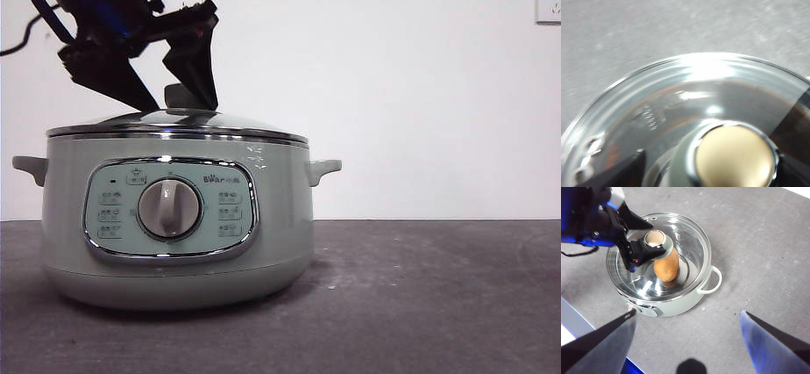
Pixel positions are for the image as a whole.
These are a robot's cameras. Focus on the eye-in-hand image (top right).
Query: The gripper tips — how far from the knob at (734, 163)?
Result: Approx. 1.0 in
